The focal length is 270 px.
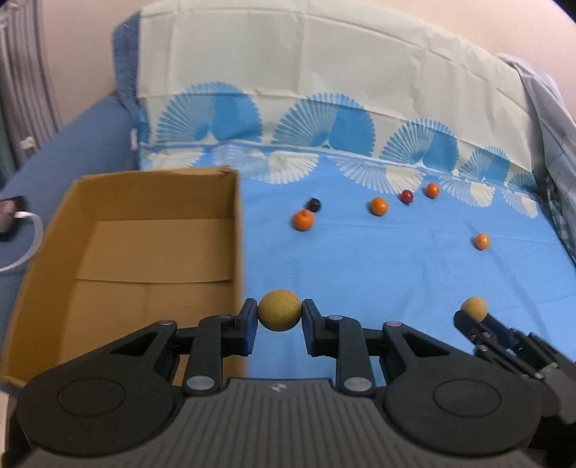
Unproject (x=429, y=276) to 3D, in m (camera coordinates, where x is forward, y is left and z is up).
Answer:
(0.446, -0.279, -0.068)

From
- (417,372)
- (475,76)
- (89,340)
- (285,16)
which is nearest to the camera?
(417,372)

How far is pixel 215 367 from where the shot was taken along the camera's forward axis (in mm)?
67

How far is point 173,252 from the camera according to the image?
401 mm

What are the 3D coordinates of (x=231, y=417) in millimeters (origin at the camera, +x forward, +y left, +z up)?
(48, 11, -38)

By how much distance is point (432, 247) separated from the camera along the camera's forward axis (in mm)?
495

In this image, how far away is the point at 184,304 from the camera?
34.6 cm

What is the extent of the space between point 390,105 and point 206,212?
53.7cm

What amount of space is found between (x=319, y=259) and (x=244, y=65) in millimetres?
469

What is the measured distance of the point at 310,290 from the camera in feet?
1.36

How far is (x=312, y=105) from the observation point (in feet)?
1.94

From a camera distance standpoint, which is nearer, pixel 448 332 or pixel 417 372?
pixel 417 372

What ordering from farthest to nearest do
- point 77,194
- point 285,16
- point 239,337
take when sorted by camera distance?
point 285,16 > point 77,194 > point 239,337

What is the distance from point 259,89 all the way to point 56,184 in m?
0.48

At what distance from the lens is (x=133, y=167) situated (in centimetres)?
58.0

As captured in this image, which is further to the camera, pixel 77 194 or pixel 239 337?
pixel 77 194

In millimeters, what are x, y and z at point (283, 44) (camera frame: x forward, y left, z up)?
(499, -6, 453)

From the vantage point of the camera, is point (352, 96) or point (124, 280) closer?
point (124, 280)

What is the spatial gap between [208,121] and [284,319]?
0.60 meters

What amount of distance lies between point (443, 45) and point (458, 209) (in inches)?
18.24

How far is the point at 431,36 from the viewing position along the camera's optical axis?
1.542ft

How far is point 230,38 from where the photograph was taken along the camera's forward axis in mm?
481

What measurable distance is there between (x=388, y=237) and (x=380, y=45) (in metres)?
0.48
